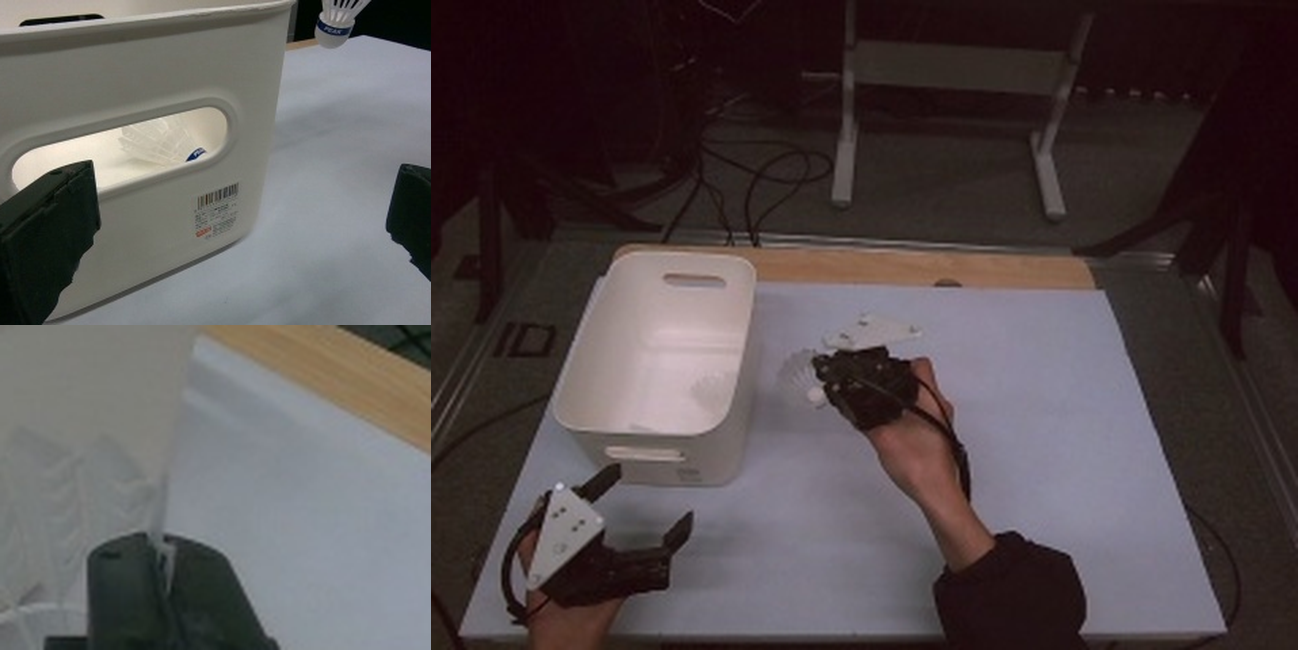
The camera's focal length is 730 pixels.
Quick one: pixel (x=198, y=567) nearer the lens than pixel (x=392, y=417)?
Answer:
yes
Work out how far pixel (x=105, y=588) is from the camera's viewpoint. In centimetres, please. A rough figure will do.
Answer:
9
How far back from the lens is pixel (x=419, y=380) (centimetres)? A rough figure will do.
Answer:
48
